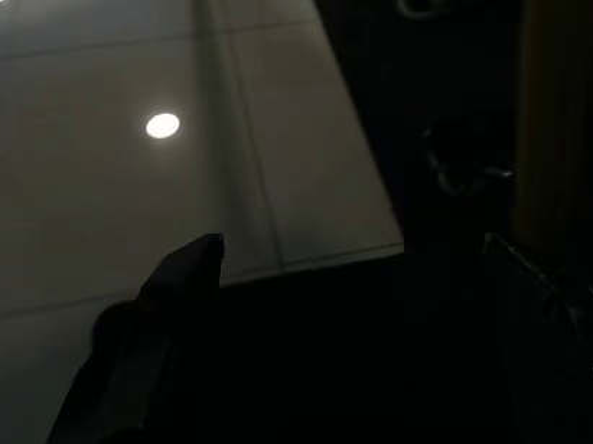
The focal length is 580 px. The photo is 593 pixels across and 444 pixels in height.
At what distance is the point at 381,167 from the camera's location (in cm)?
98.8

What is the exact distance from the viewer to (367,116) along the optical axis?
3.470 ft

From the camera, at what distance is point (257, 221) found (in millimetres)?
931

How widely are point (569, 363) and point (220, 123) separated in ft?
3.303

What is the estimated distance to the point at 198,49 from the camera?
1.168m

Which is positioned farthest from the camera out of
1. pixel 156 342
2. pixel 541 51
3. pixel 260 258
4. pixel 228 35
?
pixel 228 35

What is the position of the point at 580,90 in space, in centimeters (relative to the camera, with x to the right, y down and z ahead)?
(19.6, -9.1, 38.6)

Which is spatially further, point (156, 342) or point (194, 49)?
point (194, 49)

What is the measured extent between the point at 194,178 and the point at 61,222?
0.220 metres

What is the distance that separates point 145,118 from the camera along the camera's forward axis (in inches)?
41.50

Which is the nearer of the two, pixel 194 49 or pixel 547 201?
pixel 547 201

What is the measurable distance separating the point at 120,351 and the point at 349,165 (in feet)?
3.056

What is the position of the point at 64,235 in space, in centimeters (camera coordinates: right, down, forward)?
(-36.2, 2.0, 91.4)

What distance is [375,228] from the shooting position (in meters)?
0.921

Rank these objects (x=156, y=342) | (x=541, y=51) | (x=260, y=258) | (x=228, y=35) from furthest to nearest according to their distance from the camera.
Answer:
(x=228, y=35)
(x=260, y=258)
(x=541, y=51)
(x=156, y=342)

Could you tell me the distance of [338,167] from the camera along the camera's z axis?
989 mm

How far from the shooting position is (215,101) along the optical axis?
108.1 centimetres

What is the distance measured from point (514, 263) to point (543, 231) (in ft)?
1.497

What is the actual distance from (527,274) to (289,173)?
0.900 m

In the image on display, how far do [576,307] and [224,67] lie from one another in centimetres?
112.2

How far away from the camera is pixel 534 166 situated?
45.6 cm

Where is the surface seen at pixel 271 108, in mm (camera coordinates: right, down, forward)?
(-45, -213, 1072)
